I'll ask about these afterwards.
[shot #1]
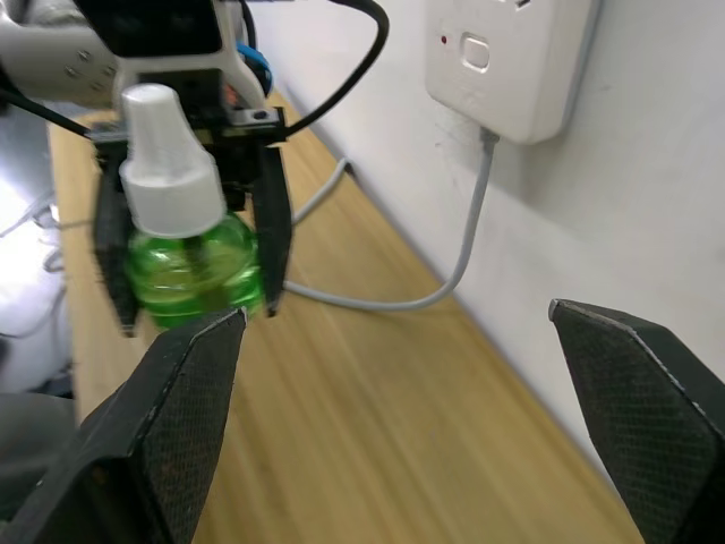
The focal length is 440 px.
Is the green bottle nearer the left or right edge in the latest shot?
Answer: Left
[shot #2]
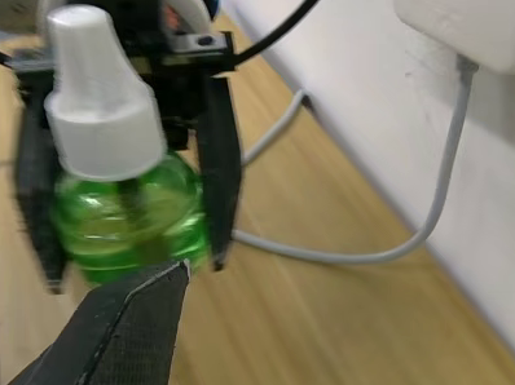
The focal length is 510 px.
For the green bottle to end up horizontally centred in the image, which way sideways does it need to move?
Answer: Right
